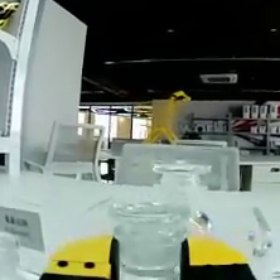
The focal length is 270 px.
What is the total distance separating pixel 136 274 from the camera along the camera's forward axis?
118 millimetres

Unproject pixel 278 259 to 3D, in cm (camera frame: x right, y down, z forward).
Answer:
(19.4, 17.8, 31.8)

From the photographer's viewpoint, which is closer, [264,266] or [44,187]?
[264,266]

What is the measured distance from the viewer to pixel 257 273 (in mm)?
288

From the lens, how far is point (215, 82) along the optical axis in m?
5.122

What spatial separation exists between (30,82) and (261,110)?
436.1 cm

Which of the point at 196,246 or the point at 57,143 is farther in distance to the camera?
the point at 57,143

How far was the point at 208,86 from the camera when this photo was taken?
5.294 metres

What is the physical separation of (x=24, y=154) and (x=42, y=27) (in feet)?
4.859

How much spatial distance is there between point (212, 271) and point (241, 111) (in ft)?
18.146

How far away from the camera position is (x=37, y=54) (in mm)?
2764

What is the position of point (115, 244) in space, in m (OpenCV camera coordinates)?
(-0.011, 0.044, 0.106)

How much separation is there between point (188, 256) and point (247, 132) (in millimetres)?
5472

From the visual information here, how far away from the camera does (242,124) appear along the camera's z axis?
5156mm

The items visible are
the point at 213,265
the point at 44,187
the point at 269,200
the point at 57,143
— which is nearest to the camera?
the point at 213,265

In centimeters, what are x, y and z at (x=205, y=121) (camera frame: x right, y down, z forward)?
(135.6, -37.1, 542.8)

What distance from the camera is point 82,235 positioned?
1.422 ft

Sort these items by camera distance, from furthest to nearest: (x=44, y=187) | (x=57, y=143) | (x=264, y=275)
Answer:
1. (x=57, y=143)
2. (x=44, y=187)
3. (x=264, y=275)

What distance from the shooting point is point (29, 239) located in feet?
0.557

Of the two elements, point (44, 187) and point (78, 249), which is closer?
point (78, 249)

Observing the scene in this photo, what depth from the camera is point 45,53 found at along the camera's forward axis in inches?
114.15

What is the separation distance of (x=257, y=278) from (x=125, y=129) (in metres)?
5.052

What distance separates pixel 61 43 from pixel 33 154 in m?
1.461
